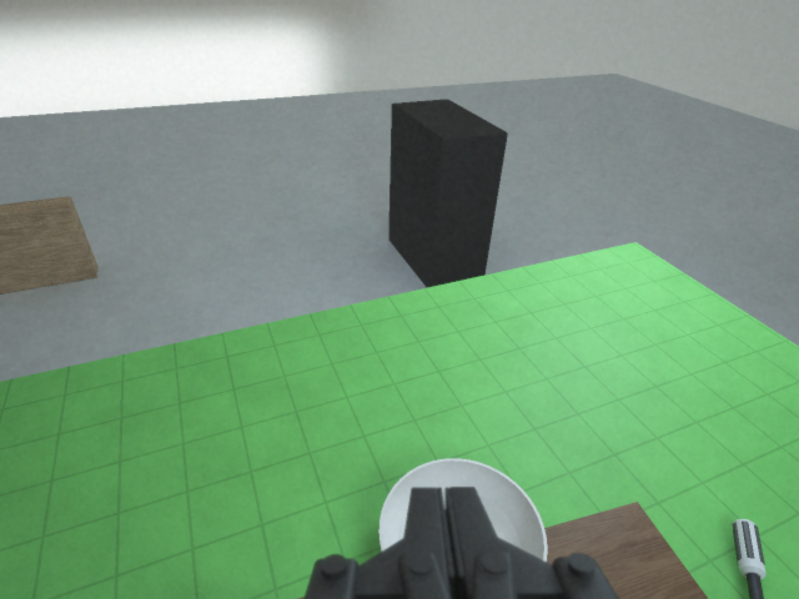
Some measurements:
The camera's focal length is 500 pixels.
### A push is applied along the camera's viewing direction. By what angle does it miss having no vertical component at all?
36 deg

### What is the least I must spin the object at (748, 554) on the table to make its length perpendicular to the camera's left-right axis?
21 deg

